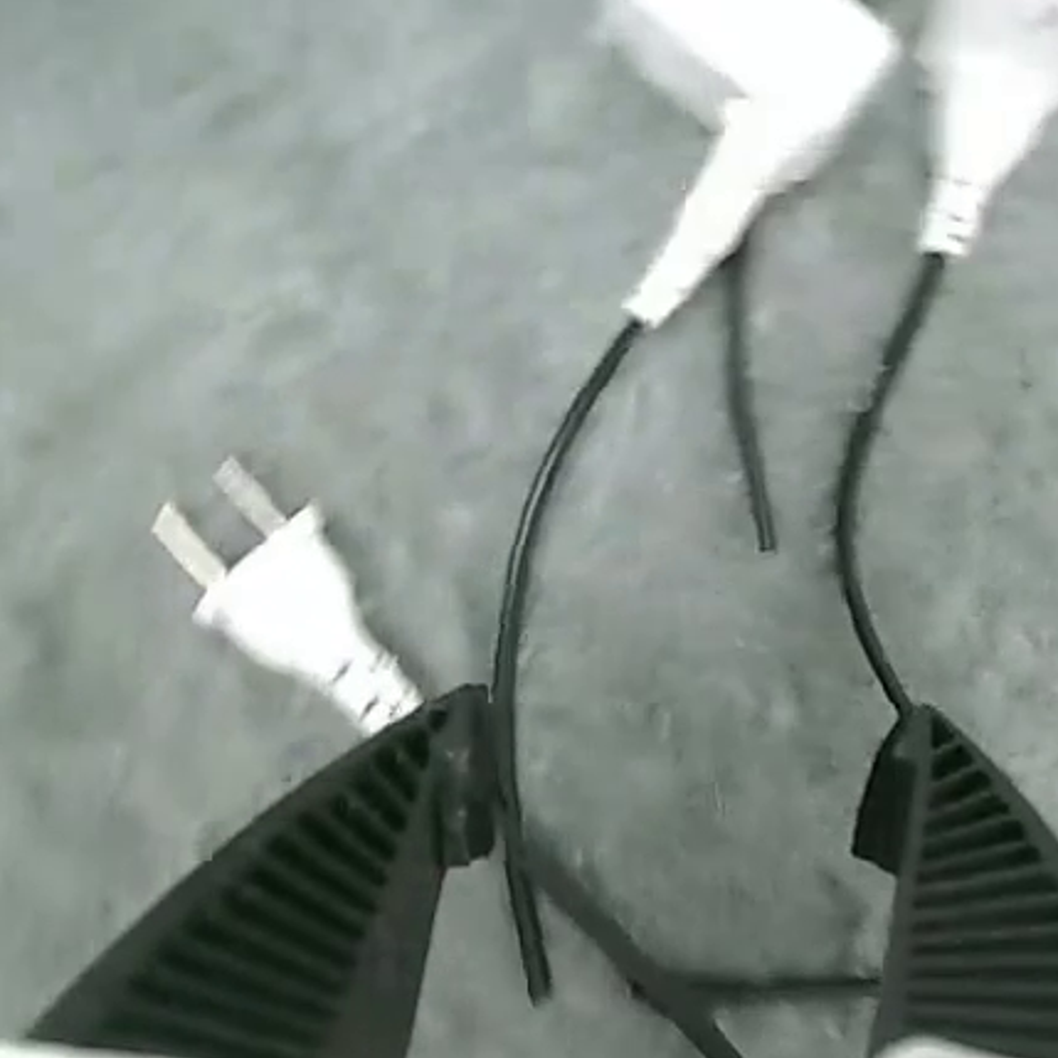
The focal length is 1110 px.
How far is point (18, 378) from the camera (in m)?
0.182
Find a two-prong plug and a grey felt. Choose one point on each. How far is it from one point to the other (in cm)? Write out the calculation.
Two-prong plug: at (284, 602), depth ≈ 19.0 cm
Grey felt: at (75, 250), depth ≈ 18.5 cm
Difference in the image plane ≈ 6.7 cm
Depth difference = 19.0 - 18.5 = 0.5 cm
Total distance = √(difference in the image plane² + depth difference²) = √(6.7² + 0.5²) = 6.7 cm
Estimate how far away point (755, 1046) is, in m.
0.219
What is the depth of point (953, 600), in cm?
23.5
